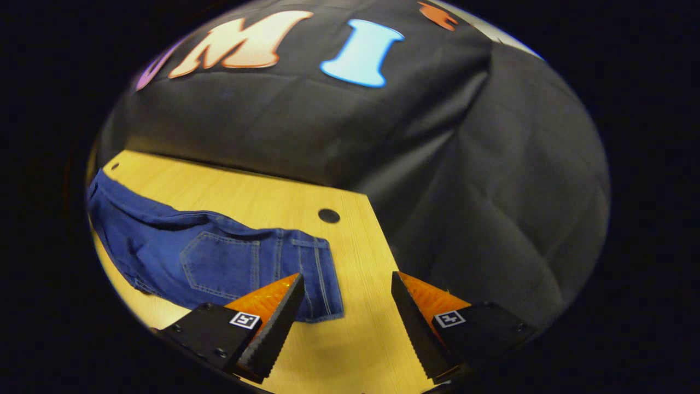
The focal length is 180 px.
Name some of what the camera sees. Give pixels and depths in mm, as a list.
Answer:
- back pocket (221, 265): 178 mm

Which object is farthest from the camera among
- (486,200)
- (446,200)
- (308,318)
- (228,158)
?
(446,200)

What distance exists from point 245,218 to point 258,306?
0.252 meters

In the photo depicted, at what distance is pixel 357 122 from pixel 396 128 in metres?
0.122

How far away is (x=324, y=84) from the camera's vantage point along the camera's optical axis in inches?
12.74

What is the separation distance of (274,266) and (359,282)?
0.449ft

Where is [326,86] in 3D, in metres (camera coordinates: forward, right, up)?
(0.329, -0.057, 0.306)

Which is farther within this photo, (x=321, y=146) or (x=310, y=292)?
(x=321, y=146)

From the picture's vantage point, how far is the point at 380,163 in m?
0.537

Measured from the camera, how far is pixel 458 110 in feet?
1.501

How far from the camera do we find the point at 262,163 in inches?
16.27

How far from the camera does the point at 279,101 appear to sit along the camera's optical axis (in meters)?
0.323

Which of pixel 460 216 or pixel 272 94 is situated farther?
pixel 460 216

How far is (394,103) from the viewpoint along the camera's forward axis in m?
0.397

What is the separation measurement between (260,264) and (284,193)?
0.236 m

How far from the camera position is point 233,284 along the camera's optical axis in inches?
6.45

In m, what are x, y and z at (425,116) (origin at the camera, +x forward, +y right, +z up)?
(0.453, 0.232, 0.301)

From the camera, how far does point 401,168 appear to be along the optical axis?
570 mm
